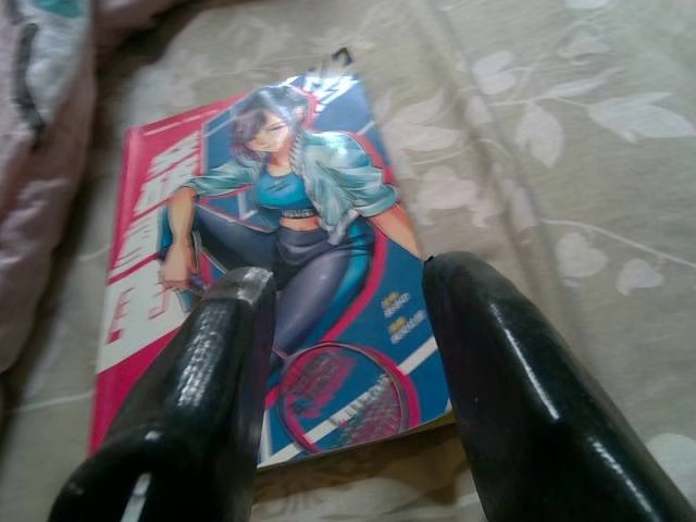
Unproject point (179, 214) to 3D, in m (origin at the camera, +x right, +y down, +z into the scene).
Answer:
(-0.085, -0.021, 0.217)

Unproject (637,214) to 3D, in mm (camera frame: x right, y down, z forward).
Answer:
(113, -16, 168)

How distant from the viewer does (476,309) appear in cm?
7.4

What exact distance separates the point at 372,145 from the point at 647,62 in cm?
13.5

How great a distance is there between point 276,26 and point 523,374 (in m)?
0.302

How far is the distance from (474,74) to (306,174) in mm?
105

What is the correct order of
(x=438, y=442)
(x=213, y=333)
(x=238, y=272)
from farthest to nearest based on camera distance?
(x=438, y=442) → (x=238, y=272) → (x=213, y=333)

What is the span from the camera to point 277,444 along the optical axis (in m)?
0.151

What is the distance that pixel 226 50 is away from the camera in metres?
0.295

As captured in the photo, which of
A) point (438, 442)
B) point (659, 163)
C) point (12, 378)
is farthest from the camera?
point (12, 378)

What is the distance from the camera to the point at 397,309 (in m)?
0.165

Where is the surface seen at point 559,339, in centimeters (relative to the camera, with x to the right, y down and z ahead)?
(3.3, 1.3, 6.7)

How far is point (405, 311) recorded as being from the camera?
16.3 cm

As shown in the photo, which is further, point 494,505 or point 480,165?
point 480,165

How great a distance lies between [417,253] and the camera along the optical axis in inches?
6.90

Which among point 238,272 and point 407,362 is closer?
point 238,272

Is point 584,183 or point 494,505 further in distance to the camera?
point 584,183

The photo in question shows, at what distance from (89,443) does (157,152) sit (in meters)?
0.154

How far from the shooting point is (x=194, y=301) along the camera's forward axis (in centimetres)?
18.9

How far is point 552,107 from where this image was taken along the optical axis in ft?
0.673

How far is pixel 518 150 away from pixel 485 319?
0.492ft

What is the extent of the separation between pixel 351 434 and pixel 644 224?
13.5cm

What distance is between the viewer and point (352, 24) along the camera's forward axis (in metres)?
0.276
